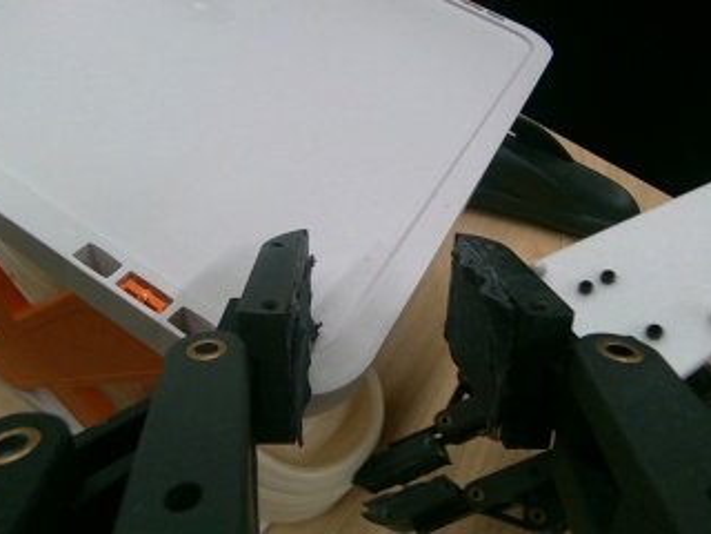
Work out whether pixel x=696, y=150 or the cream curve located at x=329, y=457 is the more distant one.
pixel x=696, y=150
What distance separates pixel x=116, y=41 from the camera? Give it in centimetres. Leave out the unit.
16.1
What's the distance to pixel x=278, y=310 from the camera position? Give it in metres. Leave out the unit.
0.073
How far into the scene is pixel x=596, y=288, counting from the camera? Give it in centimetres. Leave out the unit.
15.7
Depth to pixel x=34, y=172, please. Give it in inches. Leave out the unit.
4.7
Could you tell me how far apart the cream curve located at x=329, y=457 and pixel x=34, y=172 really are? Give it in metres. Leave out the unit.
0.155
